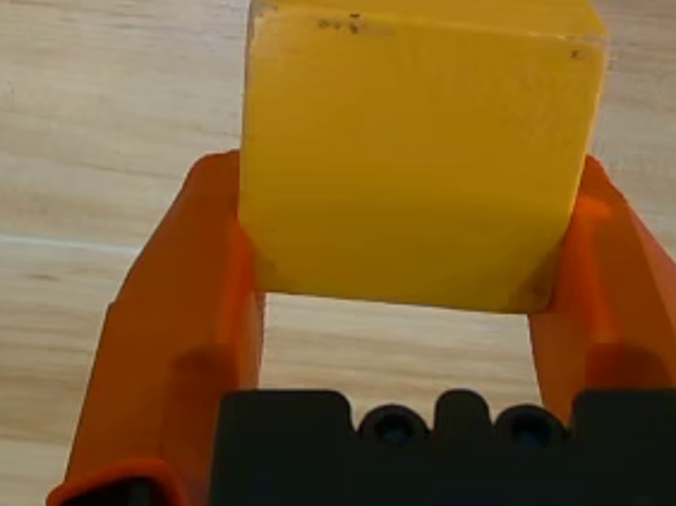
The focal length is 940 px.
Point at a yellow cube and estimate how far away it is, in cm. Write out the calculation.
Pixel: (427, 63)
Edges: (244, 98), (590, 131)
Size in pixels = √((590 − 244)² + (131 − 98)²) = 348 px
Physical size ≈ 4.3 cm
Distance = focal length × physical size / size in pixels = 940 × 4.3 / 348 = 11.6 cm
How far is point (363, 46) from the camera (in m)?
0.111
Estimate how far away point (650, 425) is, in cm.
7.9
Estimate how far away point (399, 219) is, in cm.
12.3
